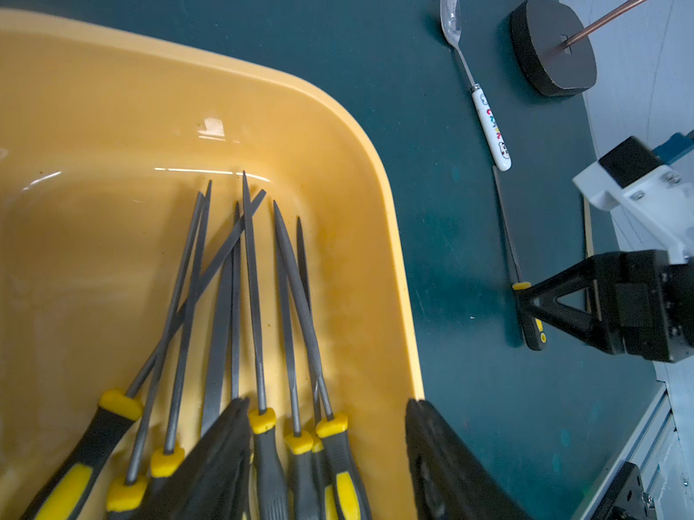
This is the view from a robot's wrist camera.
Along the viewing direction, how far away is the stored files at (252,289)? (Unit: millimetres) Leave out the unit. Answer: 152
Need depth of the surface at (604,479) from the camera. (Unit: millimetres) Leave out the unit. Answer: 348
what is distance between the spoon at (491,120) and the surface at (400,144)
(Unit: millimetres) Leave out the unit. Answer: 124
